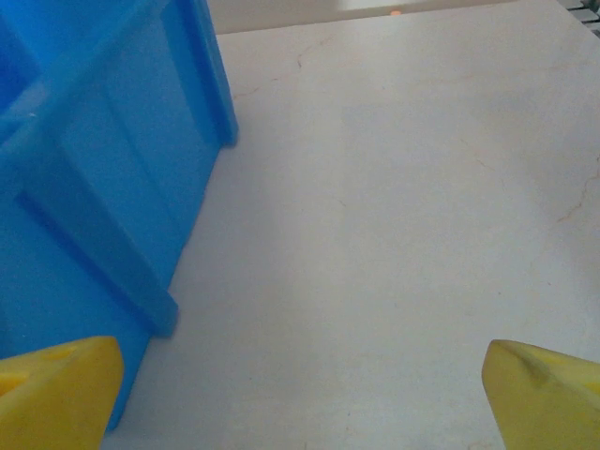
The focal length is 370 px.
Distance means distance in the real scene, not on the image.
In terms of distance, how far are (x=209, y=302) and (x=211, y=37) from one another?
5.87 inches

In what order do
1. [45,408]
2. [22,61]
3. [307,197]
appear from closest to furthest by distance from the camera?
[45,408] < [307,197] < [22,61]

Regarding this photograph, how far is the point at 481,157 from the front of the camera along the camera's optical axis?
224 millimetres

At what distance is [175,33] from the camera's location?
0.182 meters

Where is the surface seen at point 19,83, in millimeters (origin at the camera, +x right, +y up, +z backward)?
(-196, 99, -257)

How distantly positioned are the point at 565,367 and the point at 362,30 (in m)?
0.345

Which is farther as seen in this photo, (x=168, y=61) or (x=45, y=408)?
(x=168, y=61)

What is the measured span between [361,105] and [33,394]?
9.99 inches

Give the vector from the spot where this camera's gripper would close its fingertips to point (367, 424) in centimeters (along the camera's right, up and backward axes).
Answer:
(2.5, -4.2, -4.5)

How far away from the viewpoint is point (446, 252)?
0.603 feet

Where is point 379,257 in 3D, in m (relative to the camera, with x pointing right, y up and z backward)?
(0.041, -0.016, -0.186)

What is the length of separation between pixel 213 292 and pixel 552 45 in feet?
1.076

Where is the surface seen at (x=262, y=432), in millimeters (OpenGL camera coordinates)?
(-14, -80, -141)

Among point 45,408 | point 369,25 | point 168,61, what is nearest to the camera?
point 45,408

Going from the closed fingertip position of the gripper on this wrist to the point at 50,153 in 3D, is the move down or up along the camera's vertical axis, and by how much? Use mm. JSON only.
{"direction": "up", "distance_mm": 54}

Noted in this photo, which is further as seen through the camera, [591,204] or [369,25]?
[369,25]

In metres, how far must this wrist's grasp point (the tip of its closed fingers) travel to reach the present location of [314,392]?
0.065

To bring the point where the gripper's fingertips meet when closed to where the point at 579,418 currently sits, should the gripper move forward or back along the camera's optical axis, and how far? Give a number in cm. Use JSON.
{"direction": "back", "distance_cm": 2.9}

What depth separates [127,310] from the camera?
14.9 cm

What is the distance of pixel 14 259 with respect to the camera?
98mm

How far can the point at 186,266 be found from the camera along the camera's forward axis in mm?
194

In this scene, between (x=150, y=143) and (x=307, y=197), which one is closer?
(x=150, y=143)

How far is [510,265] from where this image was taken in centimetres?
17.6

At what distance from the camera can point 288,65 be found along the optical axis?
0.317m

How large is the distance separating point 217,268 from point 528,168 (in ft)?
0.612

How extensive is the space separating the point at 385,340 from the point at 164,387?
0.317 feet

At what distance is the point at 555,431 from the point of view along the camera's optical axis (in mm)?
70
